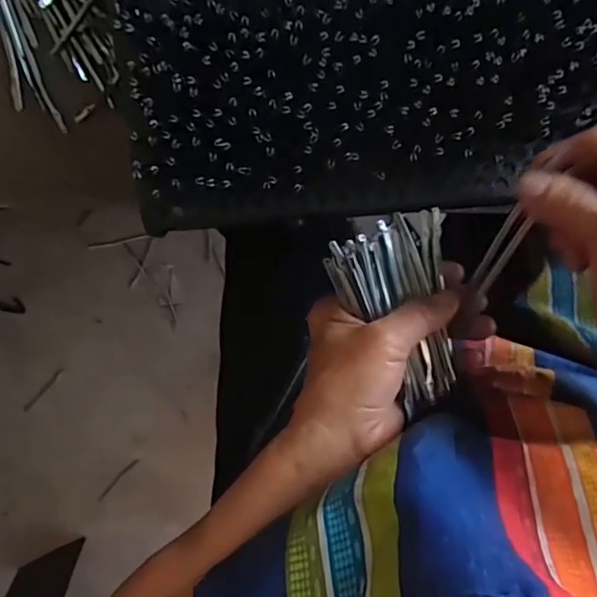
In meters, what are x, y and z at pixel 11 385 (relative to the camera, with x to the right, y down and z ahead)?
(-0.506, 0.157, 1.009)

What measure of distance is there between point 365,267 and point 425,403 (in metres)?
0.09

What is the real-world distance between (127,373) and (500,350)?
783mm

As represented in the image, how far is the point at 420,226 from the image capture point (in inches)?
12.39

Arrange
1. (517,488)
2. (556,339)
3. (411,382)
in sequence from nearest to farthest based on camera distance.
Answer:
(517,488)
(411,382)
(556,339)

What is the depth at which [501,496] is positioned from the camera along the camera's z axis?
9.40 inches

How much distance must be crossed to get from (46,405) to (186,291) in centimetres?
33.5

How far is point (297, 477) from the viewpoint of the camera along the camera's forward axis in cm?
27.4

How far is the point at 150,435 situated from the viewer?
3.372 feet

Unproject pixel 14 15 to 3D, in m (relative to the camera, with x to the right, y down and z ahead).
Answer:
(-0.196, -0.196, 0.407)

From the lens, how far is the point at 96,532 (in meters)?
1.04

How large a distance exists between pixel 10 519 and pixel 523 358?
3.538 ft

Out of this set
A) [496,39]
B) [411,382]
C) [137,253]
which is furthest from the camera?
[137,253]

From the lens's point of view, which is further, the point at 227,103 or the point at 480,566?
the point at 227,103

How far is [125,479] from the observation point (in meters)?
1.04

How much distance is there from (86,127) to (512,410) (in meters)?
0.36

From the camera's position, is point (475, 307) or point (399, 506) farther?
point (475, 307)

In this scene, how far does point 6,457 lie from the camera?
3.423 ft

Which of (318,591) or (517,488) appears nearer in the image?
(318,591)

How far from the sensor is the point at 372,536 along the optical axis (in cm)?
20.6

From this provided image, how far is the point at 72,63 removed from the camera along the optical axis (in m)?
0.41

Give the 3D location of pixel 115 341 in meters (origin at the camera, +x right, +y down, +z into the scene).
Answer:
(-0.322, 0.080, 1.001)

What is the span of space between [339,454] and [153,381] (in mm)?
804
